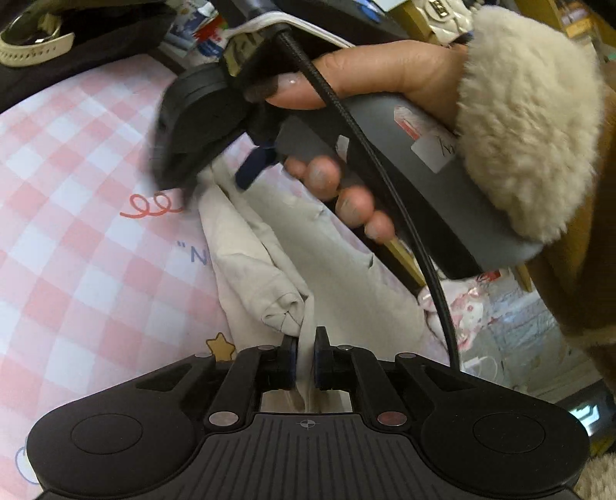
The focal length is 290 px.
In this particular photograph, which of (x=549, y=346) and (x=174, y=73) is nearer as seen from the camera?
(x=174, y=73)

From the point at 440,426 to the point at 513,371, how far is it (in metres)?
2.370

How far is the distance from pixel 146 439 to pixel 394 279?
1.996ft

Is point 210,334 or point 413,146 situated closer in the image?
point 413,146

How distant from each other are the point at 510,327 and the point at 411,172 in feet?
6.081

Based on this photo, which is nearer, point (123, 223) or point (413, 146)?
point (413, 146)

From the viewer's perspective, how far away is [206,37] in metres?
0.304

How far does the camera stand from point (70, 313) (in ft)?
0.378

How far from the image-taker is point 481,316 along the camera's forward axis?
0.661m

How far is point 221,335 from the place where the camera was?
0.642ft

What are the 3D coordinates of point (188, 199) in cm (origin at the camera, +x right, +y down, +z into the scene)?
(-10.6, -5.8, 23.4)

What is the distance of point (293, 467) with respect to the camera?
0.147 ft

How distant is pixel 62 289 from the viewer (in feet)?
0.382

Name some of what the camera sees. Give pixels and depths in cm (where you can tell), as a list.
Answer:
- pink checked sheet [77, 250]: 13.3 cm
- cream garment [270, 277]

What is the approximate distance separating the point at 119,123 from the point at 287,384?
0.261 metres

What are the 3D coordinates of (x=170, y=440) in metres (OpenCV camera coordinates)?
(-0.030, 0.038, 0.048)

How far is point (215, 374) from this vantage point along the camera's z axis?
0.288ft

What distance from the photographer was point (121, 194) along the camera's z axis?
177 millimetres
